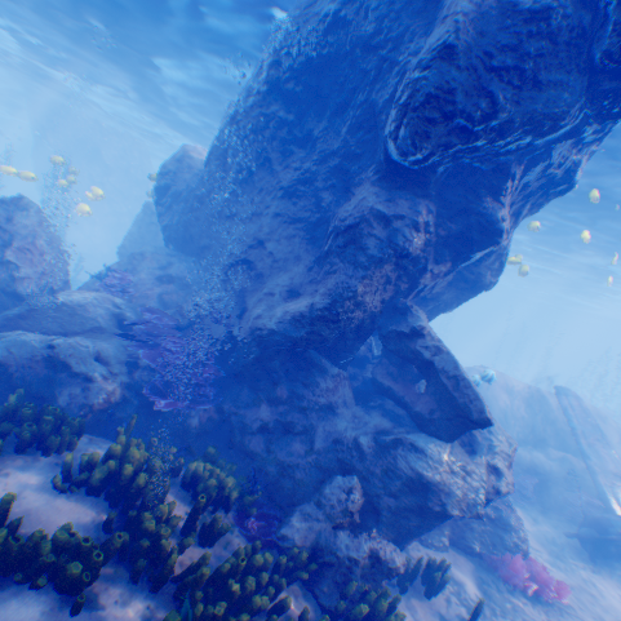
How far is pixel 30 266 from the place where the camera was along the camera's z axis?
11.7 meters

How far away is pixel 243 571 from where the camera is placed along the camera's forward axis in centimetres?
586

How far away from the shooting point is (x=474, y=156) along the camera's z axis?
26.7ft

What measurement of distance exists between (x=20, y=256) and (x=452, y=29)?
1135cm

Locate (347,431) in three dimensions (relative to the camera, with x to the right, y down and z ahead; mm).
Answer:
(819, 2594, 8561)

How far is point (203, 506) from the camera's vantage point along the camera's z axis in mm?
6878

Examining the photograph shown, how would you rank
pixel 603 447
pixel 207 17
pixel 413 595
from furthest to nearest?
pixel 603 447
pixel 207 17
pixel 413 595

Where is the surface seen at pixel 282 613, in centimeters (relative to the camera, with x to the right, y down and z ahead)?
(-40, 437, 568)

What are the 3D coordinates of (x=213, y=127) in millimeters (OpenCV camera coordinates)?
(-6399, -12283, 29557)

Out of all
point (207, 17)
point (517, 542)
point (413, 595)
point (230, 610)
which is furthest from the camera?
point (207, 17)

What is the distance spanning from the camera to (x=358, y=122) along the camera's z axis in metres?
9.62

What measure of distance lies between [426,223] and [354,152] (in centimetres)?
249

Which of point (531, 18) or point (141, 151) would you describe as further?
point (141, 151)

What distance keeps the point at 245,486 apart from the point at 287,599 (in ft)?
8.99

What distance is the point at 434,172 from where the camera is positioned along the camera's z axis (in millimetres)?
8500

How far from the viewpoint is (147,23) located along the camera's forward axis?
57.1ft

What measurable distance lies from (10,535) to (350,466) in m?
5.43

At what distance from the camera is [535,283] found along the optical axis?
53.6 m

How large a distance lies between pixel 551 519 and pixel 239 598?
14.1m

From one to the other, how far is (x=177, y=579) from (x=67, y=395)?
4.35 meters

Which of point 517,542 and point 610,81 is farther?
point 517,542

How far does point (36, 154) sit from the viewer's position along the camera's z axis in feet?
145

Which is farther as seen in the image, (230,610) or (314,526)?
(314,526)
